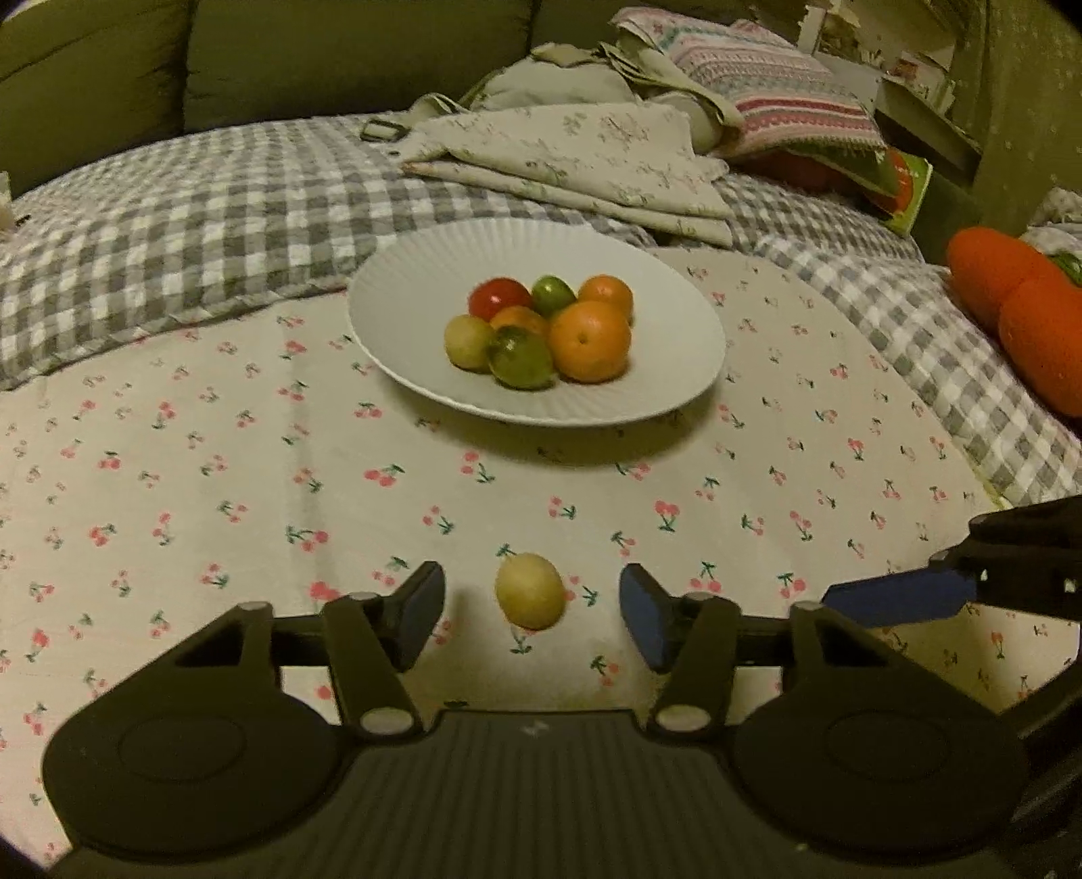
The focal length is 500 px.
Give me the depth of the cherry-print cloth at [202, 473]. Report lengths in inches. 7.9
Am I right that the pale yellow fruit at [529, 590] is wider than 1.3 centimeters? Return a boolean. True
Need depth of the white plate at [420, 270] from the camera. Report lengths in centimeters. 29.0
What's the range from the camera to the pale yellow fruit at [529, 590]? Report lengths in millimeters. 173
